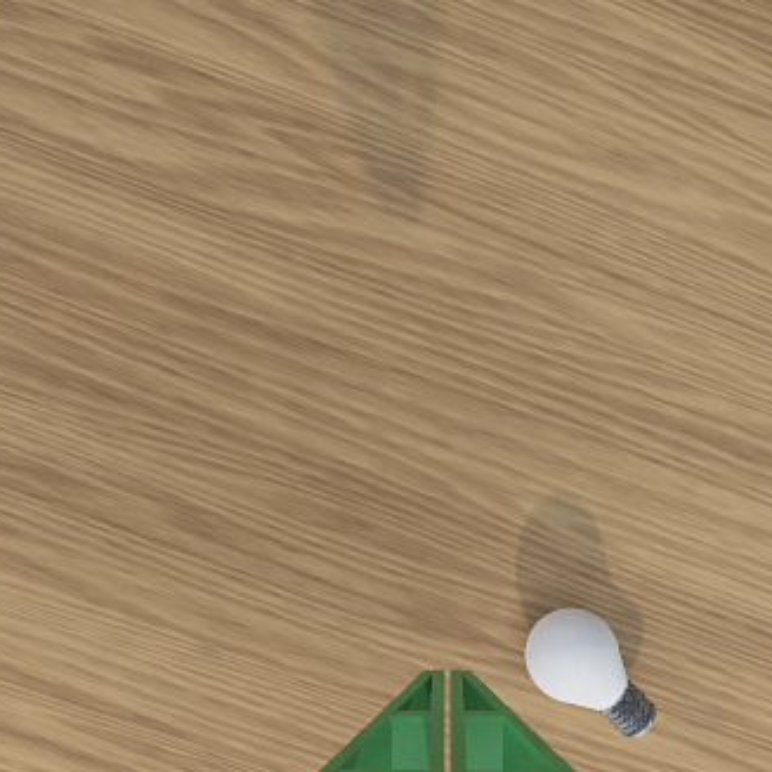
### Robot, how far are your fingertips from the bulb? Roughly is fine. Answer in a sentence.
I estimate 0.06 m.

### Give the straight-line distance between pixel (x=714, y=343) and the tool tip. Roughly is fine. Tell me briefly.
0.12 m away.

### Before grasping pixel (x=546, y=442), does the gripper need to go left?
no

### How much lateral travel brings the tool tip in line with pixel (x=275, y=46)? Roughly is fine. Tell me briefly.
Roughly 0.04 m to the left.

### In the eye-in-hand camera, how far vertically is pixel (x=546, y=442) from the gripper's approach line? Roughly is fine. Tell me briefly.
About 0.04 m up.

### how far is pixel (x=275, y=46) off the gripper line vertically in the hand cam
Roughly is fine. Tell me briefly.
0.14 m up in the wrist view.

### After going 0.1 m forward, am I still short of pixel (x=275, y=46)?
no

